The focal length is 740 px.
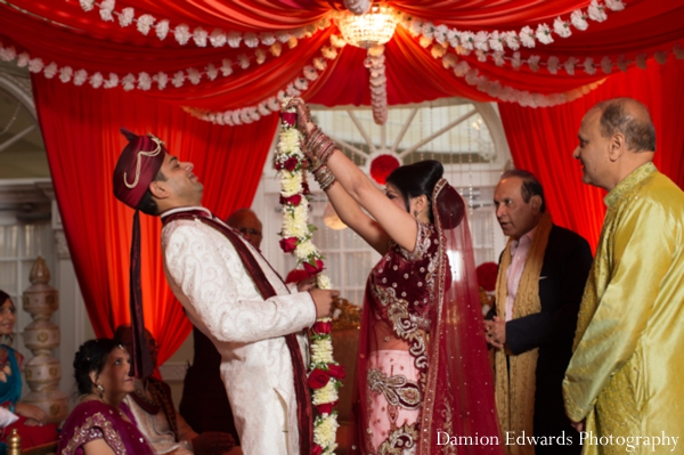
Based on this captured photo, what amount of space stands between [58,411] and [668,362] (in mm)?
3816

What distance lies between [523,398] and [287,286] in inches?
50.3

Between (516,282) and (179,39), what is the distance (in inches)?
76.8

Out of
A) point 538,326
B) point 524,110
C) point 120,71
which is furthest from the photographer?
point 524,110

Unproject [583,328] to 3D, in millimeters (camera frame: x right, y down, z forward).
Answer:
(778, 327, 2398)

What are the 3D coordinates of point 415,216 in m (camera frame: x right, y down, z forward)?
(0.27, -0.04, 2.75)

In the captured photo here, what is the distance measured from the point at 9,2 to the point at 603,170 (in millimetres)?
2606

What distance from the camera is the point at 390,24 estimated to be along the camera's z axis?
360 cm

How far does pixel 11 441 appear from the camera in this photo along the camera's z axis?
3.03 m

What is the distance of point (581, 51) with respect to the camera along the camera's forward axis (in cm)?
373

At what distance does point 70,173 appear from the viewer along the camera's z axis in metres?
4.54

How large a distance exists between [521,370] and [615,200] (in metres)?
1.27

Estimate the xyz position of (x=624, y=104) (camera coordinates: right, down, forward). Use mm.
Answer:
(905, -395, 2383)

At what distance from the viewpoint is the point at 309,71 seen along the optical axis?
13.4 feet

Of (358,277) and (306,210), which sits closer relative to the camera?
(306,210)

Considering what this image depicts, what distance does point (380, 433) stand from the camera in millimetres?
2551

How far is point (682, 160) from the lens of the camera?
4105 millimetres

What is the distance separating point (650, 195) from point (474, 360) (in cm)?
89

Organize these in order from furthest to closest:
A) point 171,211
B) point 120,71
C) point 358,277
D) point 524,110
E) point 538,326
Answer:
point 358,277 > point 524,110 > point 120,71 > point 538,326 > point 171,211

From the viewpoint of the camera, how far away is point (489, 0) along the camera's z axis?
3295 mm

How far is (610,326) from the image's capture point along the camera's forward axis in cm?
222

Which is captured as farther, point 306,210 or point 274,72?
point 274,72

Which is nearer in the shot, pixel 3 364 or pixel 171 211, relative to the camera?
pixel 171 211
